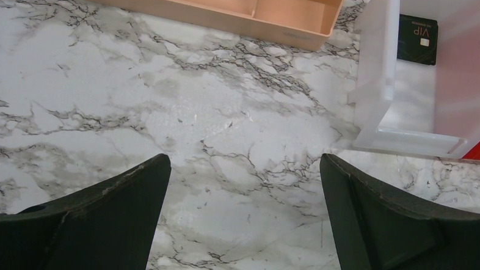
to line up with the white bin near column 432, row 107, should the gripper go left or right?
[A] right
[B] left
A

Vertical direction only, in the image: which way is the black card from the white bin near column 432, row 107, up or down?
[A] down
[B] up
B

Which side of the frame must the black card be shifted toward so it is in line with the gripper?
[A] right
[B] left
B

